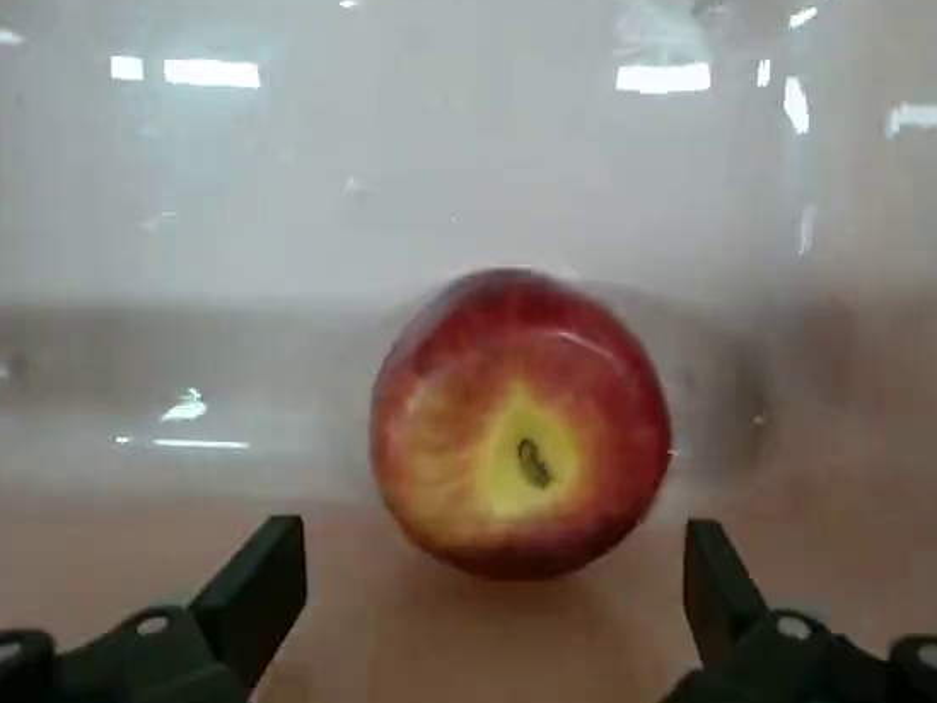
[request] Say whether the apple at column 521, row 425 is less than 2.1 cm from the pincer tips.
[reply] No
